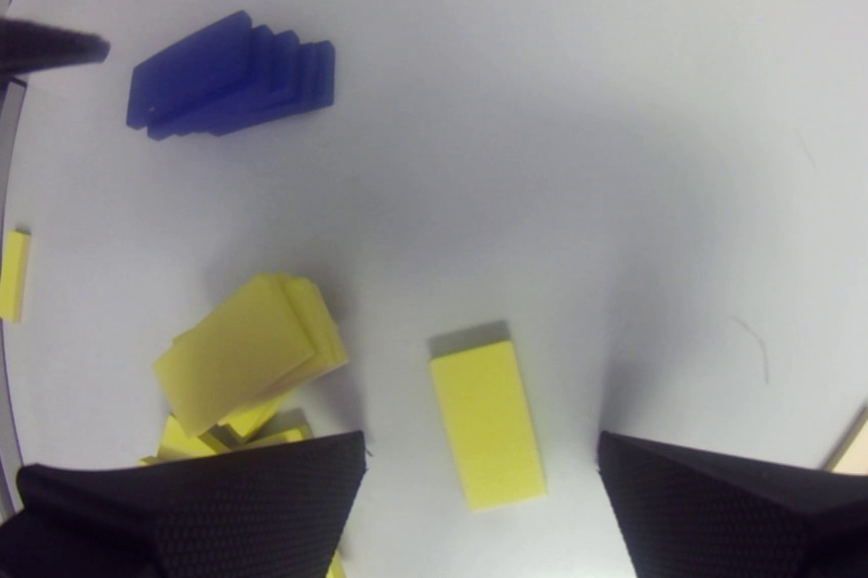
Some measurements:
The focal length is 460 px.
Query: Width across the yellow brick, please. Report lengths in cm. Roughly is fine.
Result: The true width of the yellow brick is 2 centimetres.
Query: If I'm looking through this camera, how far away is the yellow brick in cm? Roughly is fine.
Result: The yellow brick sits 11 centimetres from the camera.
